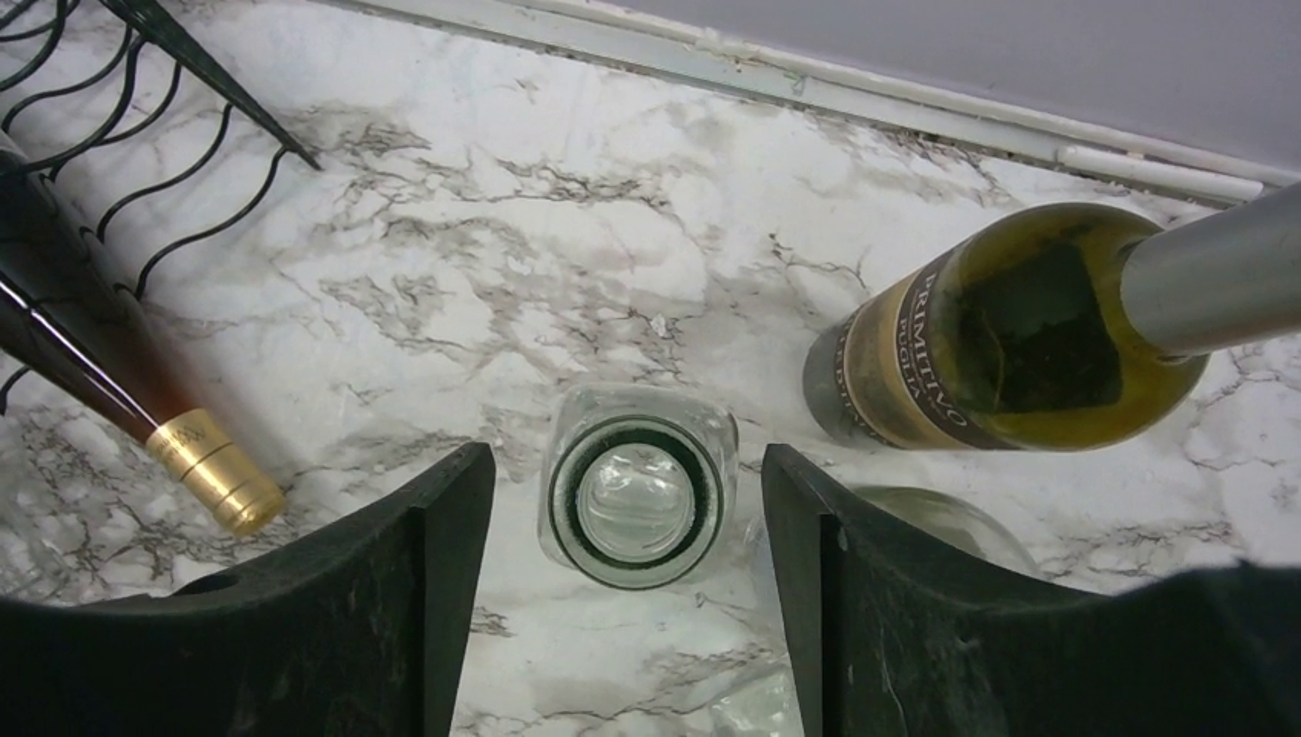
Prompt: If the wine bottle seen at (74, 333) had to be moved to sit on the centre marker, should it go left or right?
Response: right

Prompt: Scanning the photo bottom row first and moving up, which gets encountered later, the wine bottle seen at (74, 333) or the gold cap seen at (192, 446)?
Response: the wine bottle

